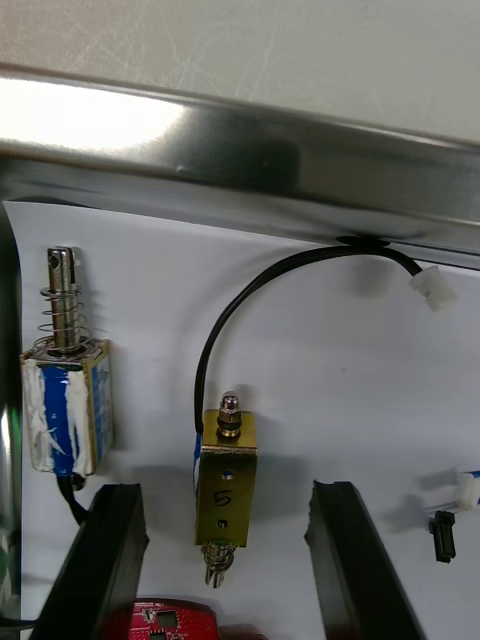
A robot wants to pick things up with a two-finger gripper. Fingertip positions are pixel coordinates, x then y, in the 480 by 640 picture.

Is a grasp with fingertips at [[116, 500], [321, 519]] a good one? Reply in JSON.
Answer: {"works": true}

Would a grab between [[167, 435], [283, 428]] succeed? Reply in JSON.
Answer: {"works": true}

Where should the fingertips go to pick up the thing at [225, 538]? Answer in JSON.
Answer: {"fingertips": [[154, 501], [288, 503]]}

